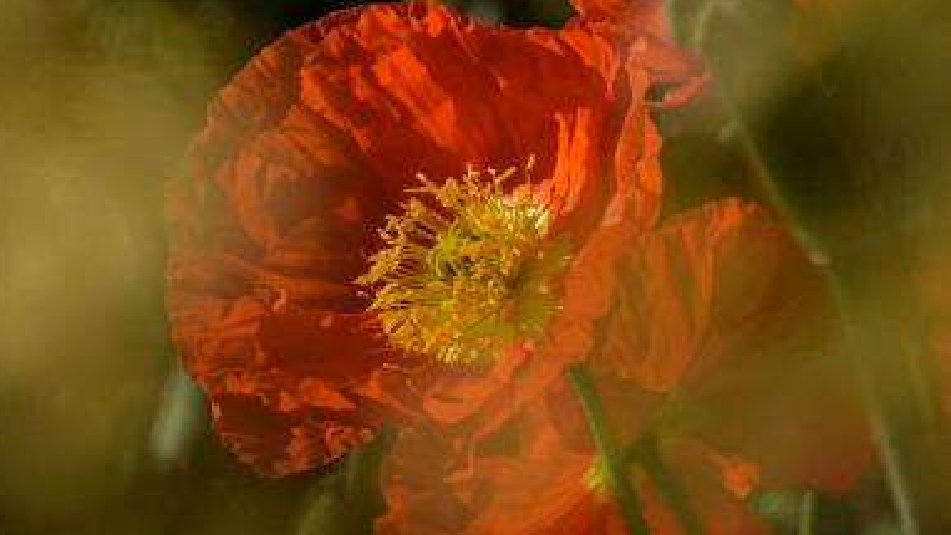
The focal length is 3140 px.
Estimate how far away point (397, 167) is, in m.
0.42
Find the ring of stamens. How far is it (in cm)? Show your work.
Position in the image: (466, 267)
Opposite edges: (382, 327), (546, 207)
Size in the image = √((546 - 382)² + (327 - 207)²) = 203 px
Actual size ≈ 2.7 cm
Distance from the camera = focal length · actual size / size in the image = 3140 · 2.7 / 203 = 41.8 cm
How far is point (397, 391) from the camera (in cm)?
39.4
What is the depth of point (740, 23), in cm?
29.6
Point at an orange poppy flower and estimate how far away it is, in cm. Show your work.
Position in the image: (402, 222)
Opposite edges: (187, 367), (636, 68)
Size in the image = √((636 - 187)² + (367 - 68)²) = 539 px
Actual size ≈ 7.0 cm
Distance from the camera = focal length · actual size / size in the image = 3140 · 7.0 / 539 = 40.8 cm
